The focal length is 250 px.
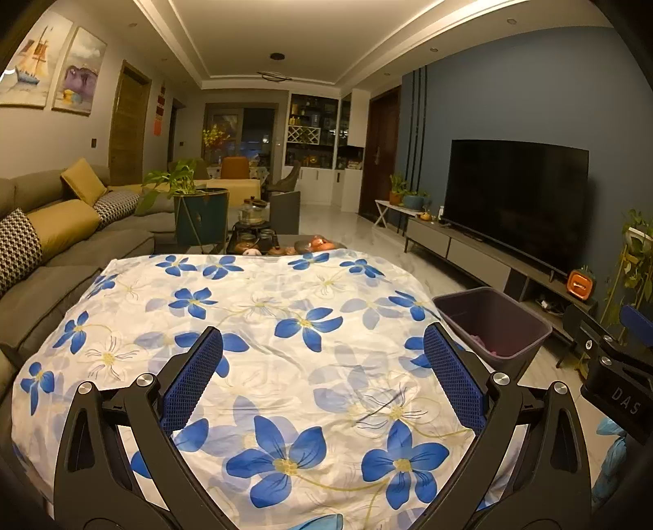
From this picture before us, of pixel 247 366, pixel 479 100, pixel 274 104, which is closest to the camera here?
pixel 247 366

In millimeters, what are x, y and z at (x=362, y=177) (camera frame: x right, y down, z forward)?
(700, -1559, 4427)

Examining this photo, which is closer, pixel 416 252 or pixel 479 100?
pixel 479 100

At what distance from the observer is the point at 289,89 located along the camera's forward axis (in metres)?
4.017

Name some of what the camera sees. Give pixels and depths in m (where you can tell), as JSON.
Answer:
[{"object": "potted plant", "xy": [199, 212], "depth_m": 0.617}, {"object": "flowered cloth", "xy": [286, 334], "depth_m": 0.341}, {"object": "grey sofa", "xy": [102, 248]}, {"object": "bin", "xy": [493, 322], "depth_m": 0.510}]

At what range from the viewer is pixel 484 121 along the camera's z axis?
167.1 cm

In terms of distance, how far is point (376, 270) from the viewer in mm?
548

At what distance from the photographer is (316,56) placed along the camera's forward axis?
2.841 m

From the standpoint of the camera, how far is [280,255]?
0.904 m

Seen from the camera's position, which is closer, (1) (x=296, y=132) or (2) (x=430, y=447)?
(2) (x=430, y=447)

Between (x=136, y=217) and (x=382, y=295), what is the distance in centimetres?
195.7

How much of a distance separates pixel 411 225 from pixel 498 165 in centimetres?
109.4

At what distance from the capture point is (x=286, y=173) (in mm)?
4698

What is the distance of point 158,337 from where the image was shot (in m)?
0.278

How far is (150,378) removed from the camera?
0.065 m

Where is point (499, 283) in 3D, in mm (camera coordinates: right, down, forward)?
(1173, 147, 1376)

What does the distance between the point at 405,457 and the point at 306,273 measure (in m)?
0.403

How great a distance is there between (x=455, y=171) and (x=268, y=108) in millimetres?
3900
